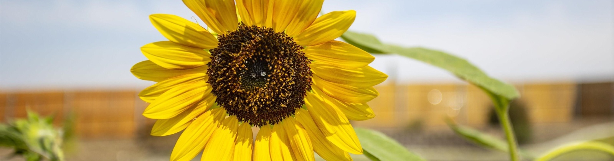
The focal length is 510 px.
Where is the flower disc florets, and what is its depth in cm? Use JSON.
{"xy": [258, 75], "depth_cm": 30.5}
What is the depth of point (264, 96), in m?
0.307
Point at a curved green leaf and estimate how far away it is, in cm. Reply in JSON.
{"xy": [436, 61], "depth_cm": 35.9}
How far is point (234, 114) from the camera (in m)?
0.301
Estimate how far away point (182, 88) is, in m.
0.284
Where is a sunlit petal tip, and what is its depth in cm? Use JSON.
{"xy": [159, 71], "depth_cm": 27.8}
